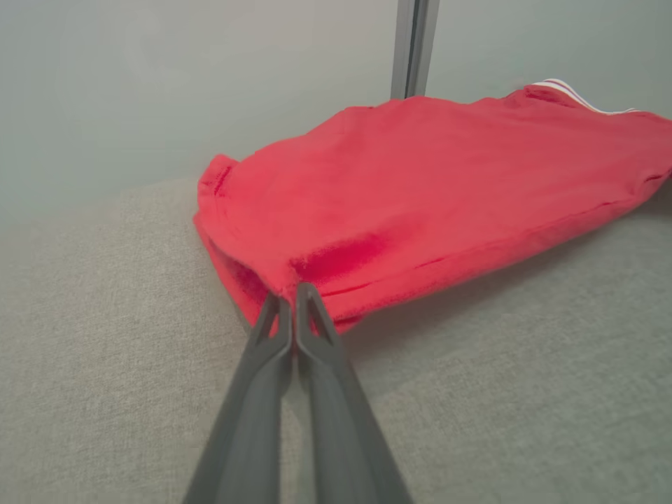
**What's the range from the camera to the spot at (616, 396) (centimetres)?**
15.6 centimetres from the camera.

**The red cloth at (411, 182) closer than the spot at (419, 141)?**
Yes.

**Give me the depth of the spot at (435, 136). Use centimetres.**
Looks like 28.9 centimetres.

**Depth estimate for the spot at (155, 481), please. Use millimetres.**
The camera is 132 millimetres from the spot at (155, 481).

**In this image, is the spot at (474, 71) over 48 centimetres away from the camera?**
Yes.

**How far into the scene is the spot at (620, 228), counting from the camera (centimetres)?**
22.7 centimetres.

